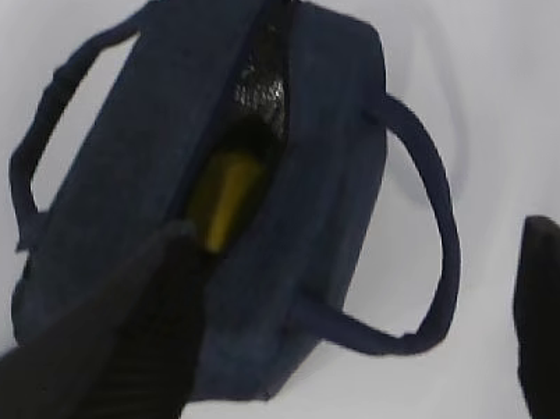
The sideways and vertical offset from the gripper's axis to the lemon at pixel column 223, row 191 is 0.076 m left and 0.138 m down.
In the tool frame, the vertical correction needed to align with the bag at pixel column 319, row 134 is 0.065 m down.
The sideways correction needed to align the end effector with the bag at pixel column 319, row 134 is 0.013 m left.
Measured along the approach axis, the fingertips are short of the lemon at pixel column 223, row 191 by 0.265 m.
